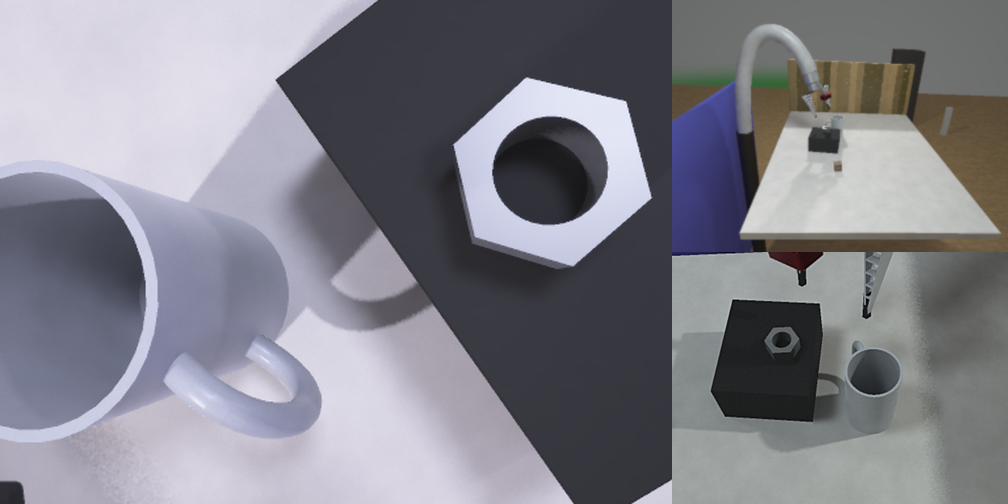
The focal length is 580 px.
What distance is there between the box located at [506, 309] and the surface at [234, 297]? I need it in cm.
8.2
What distance is there between the nut located at [582, 134] and the mug located at [99, 309]? I need it in cm.
17.9
What distance is there between the surface at [378, 423] and the surface at [383, 467]? I need it in cm.
1.7
What distance is there between the surface at [68, 257] and the surface at [395, 305]? I need it in cm.
12.3
What distance is there between the surface at [162, 125] and the surface at [152, 47]? I need it in cm.
3.6
What distance separates the box located at [506, 309] from the camera? I need it in cm.
15.1
What distance separates the surface at [68, 257] from the camera? I need it in cm.
20.1
